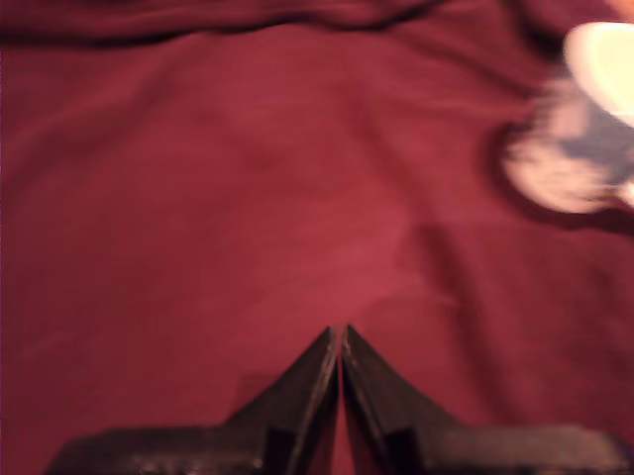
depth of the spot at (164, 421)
7.3 in
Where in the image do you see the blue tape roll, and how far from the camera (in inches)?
I can't see the blue tape roll here.
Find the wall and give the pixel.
I don't see any wall in this image.
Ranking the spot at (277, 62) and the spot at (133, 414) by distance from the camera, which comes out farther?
the spot at (277, 62)
